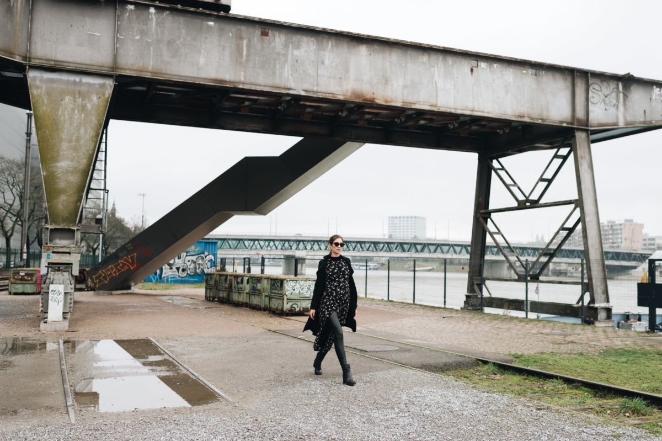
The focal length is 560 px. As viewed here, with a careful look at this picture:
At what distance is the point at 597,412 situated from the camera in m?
6.36

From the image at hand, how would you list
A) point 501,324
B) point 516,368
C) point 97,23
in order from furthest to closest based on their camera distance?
point 501,324
point 97,23
point 516,368

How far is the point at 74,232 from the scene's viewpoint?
510 inches

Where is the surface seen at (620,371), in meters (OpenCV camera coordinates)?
(4.60, 2.40, 8.98)

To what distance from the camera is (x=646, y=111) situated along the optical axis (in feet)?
59.0

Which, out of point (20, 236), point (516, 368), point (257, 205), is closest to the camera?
point (516, 368)

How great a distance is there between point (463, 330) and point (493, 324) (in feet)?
6.63

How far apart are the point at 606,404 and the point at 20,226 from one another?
233 ft

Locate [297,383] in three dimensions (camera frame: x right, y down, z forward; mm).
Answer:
(-455, 2182, 7566)

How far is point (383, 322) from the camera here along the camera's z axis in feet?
53.1

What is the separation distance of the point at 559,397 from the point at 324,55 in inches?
414

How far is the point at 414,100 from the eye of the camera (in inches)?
616

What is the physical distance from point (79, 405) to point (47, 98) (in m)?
8.82

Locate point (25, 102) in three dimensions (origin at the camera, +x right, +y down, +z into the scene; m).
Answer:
(-8.74, -3.37, 16.12)

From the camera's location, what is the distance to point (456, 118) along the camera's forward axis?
55.2 feet

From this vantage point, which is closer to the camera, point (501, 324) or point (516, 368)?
point (516, 368)

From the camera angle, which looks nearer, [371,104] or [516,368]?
[516,368]

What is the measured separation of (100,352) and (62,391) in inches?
116

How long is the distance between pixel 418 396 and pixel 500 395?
1.04 metres

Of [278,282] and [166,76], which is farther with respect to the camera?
[278,282]

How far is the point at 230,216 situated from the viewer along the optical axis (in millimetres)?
23516

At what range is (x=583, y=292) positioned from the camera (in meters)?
16.7

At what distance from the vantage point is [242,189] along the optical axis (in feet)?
72.9
